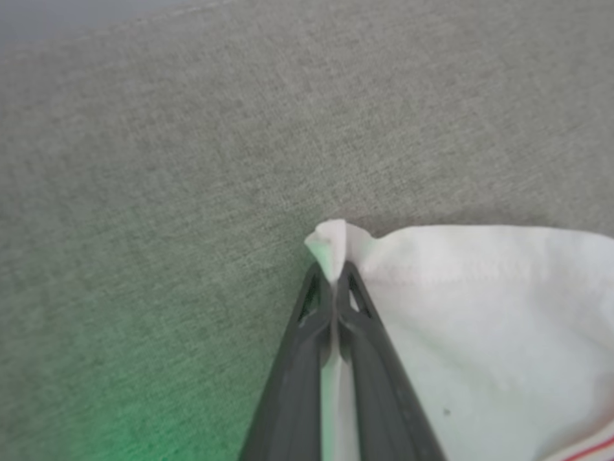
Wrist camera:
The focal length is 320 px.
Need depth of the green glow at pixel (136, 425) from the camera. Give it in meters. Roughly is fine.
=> 0.10 m
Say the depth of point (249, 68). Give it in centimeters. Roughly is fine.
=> 11 cm
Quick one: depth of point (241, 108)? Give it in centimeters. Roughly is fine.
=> 11 cm
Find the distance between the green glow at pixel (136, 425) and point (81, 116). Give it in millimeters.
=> 96 mm
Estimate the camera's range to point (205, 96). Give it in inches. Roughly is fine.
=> 4 in
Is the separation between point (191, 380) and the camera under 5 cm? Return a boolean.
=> false
